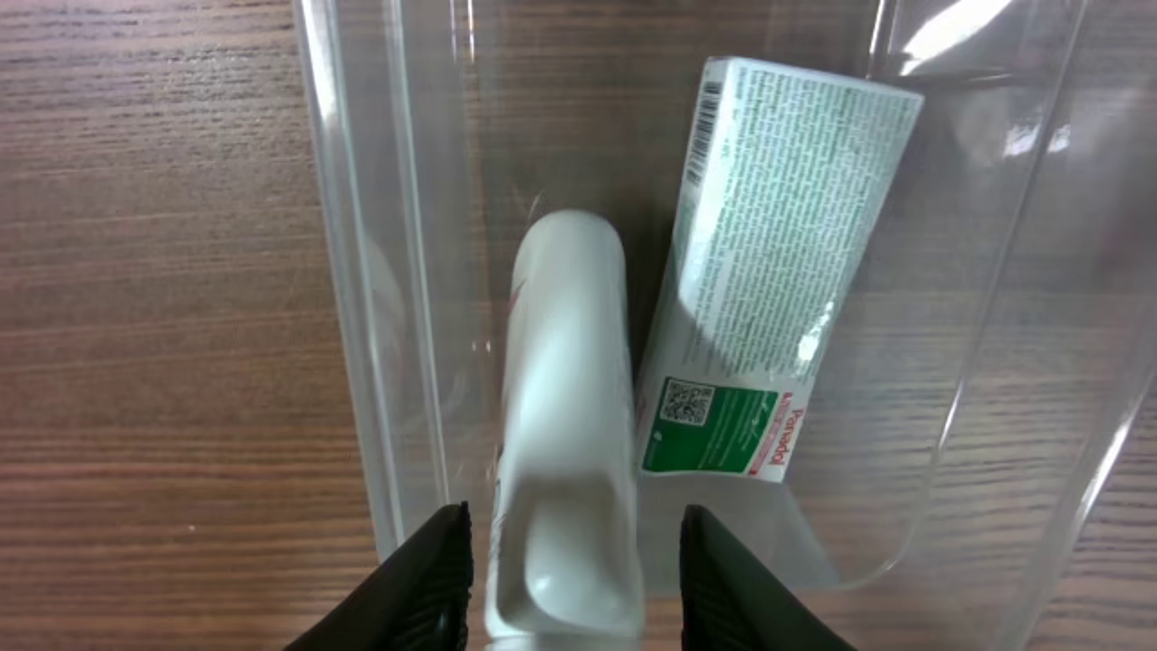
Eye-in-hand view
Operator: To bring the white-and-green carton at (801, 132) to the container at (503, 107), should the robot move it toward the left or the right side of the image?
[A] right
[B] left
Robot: B
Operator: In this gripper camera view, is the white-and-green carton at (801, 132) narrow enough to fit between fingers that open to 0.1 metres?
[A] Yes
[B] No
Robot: A
